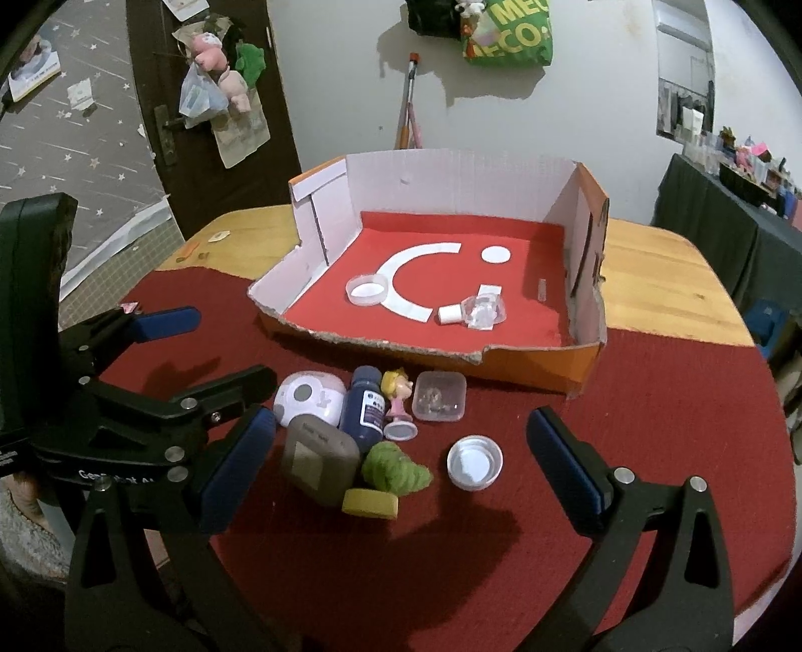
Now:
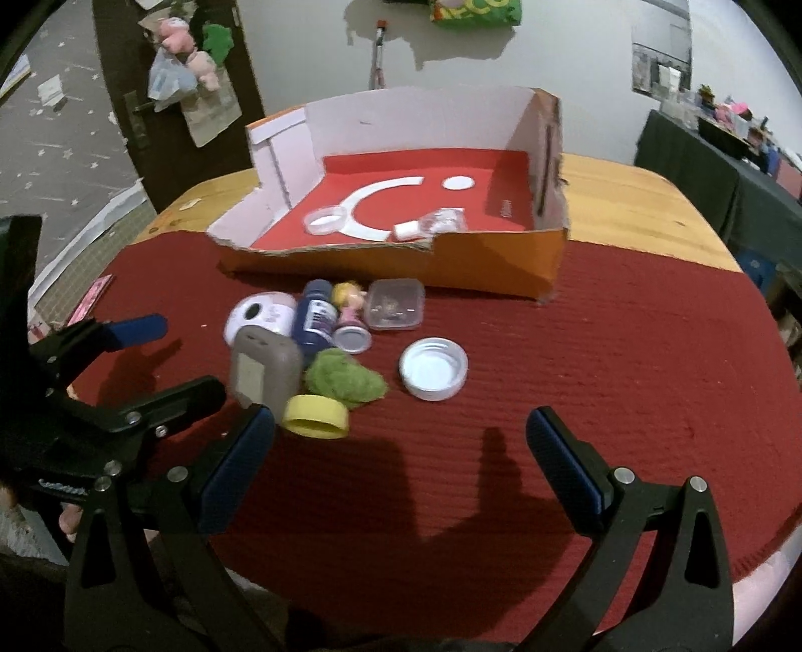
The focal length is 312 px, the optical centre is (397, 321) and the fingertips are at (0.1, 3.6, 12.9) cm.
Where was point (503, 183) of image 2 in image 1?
[539, 258]
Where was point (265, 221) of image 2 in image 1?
[304, 280]
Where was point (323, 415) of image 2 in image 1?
[379, 507]
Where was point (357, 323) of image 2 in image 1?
[406, 416]
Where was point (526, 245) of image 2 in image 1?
[565, 358]
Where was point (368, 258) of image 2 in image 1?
[420, 358]
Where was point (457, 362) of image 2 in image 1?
[494, 457]
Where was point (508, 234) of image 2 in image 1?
[550, 351]
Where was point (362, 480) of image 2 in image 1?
[408, 556]
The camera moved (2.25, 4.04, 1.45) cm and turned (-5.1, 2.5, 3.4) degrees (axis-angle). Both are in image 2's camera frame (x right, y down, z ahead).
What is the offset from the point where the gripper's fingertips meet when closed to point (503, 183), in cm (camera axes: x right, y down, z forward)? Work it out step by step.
Match in image 1: (539, 258)
Lens distortion: too large to triangulate
Depth by eye ≈ 28.7 cm
Right of the camera ≈ 11.0 cm
Down from the camera ≈ -14.3 cm
Offset = (right, down, depth) − fingertips = (11.0, -14.3, 28.7) − (0.1, 3.6, 12.9) = (10.9, -17.9, 15.8) cm
Would closing now pinch that exact spot? no
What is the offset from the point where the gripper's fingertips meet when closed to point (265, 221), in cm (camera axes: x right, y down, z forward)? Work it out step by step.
Match in image 1: (304, 280)
Lens distortion: too large to triangulate
Depth by eye ≈ 29.6 cm
Right of the camera ≈ -13.9 cm
Down from the camera ≈ -10.6 cm
Offset = (right, down, depth) − fingertips = (-13.9, -10.6, 29.6) − (0.1, 3.6, 12.9) = (-14.0, -14.2, 16.7) cm
Would closing now pinch that exact spot? no
